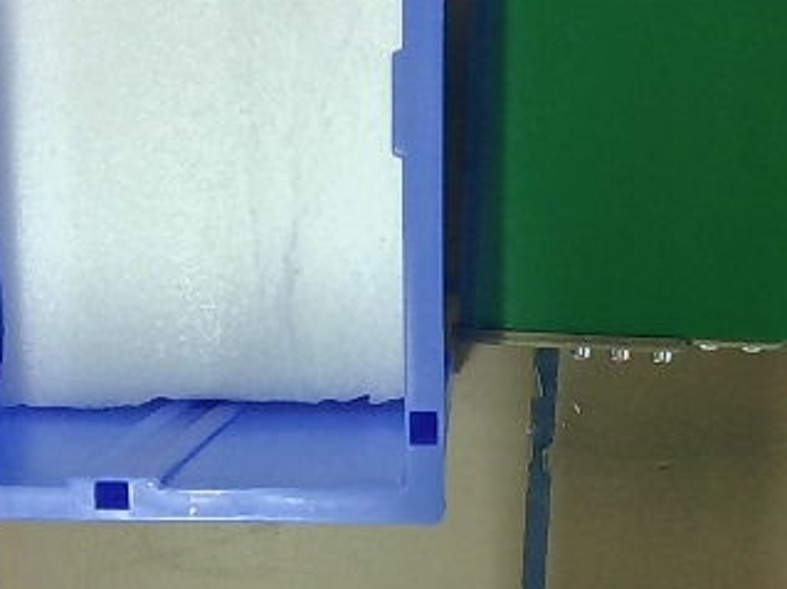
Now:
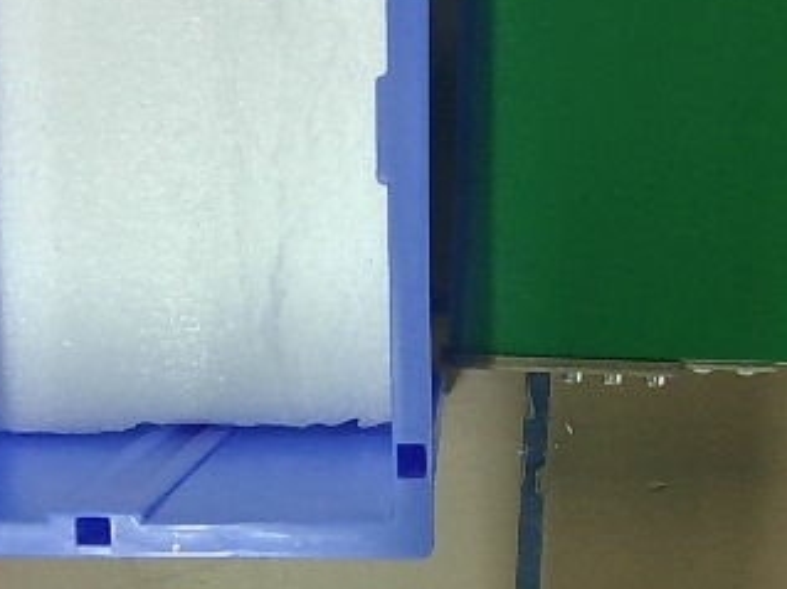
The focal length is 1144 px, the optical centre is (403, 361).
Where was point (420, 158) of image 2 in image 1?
[434, 132]
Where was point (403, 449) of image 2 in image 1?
[416, 417]
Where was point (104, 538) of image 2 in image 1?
[123, 502]
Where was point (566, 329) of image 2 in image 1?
[575, 304]
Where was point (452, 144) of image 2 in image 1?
[464, 123]
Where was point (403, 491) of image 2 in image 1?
[415, 458]
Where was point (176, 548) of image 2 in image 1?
[193, 512]
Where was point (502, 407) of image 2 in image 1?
[510, 385]
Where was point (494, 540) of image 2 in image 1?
[502, 518]
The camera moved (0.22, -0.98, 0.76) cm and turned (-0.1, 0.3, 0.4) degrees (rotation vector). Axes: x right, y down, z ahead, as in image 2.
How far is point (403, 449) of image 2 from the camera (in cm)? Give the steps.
In image 1: (416, 417)
Lens distortion: small
Without the rotation = (416, 417) rotated by (0.1, -0.3, -0.4) degrees = (410, 415)
Parallax in y = 415 - 449 = -34 px
Pixels from centre = 415 - 361 = 54 px
Depth = (focal length * move down - pixels from centre * move ahead) / parallax = (1144 * (-0.98) - 54 * 0.76) / (-34) = (-1121.12 - 41.04) / (-34) = -1162.16 / (-34) = 34.2 cm
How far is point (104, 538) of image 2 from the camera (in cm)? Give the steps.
In image 1: (123, 502)
Lens distortion: small
Without the rotation = (123, 502) rotated by (0.1, -0.3, -0.4) degrees = (118, 502)
Parallax in y = 502 - 538 = -36 px
Pixels from centre = 502 - 361 = 141 px
Depth = (focal length * move down - pixels from centre * move ahead) / parallax = (1144 * (-0.98) - 141 * 0.76) / (-36) = (-1121.12 - 107.16) / (-36) = -1228.28 / (-36) = 34.1 cm
